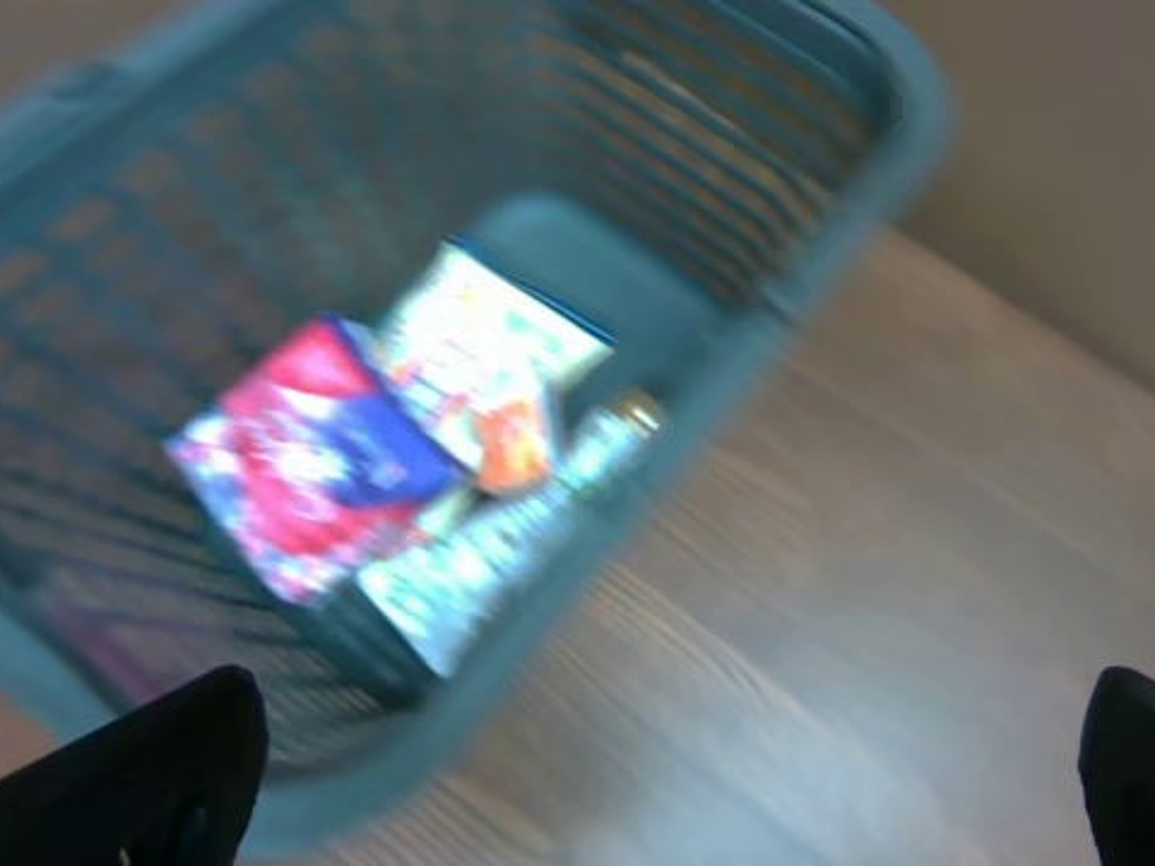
From the image, the width of the packet at pixel [316, 470] is estimated at 4.7 inches.
The actual distance between the packet at pixel [316, 470] and the basket at pixel [670, 147] is close to 11.7 inches.
